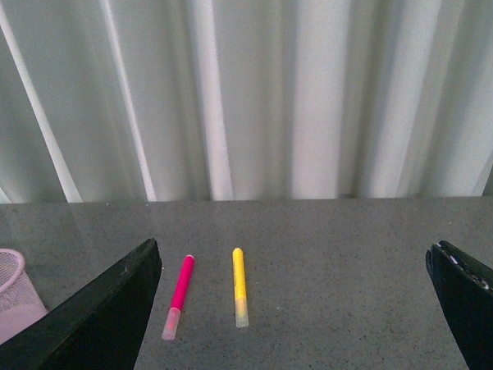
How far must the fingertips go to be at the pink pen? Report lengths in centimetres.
37.5 centimeters
